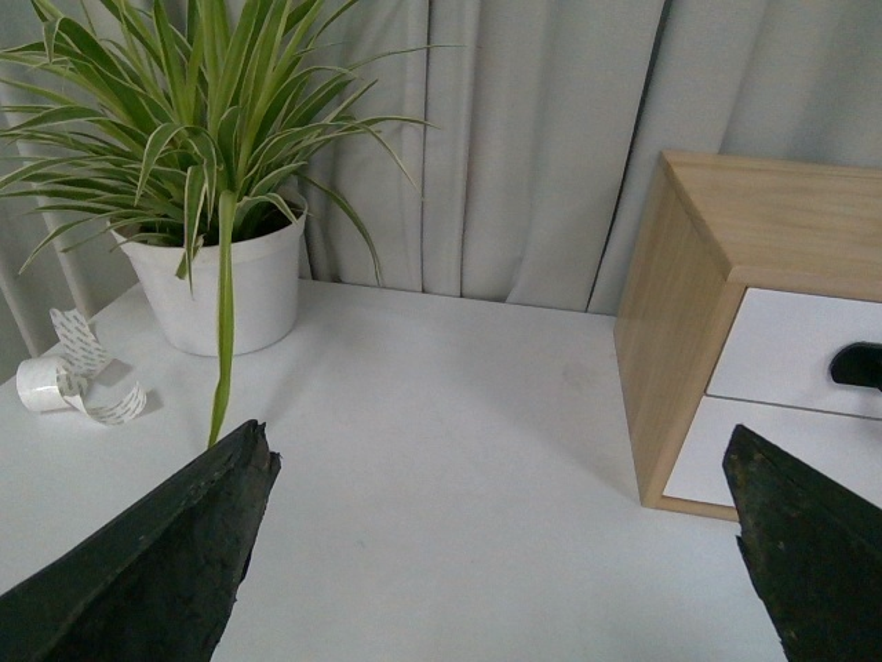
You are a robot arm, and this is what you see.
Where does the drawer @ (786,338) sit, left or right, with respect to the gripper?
right
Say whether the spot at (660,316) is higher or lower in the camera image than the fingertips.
higher
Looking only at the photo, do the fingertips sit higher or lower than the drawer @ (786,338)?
lower
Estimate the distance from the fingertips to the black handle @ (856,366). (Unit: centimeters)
roughly 33 centimeters
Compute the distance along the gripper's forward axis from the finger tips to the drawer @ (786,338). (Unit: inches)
roughly 8 inches
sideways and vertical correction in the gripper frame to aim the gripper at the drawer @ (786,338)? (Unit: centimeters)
right: 20 centimeters; down: 10 centimeters
